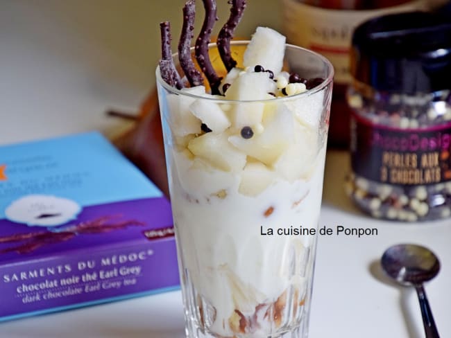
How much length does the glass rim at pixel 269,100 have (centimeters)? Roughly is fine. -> Approximately 7 cm
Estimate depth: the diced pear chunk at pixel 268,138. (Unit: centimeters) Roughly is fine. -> Approximately 46 cm
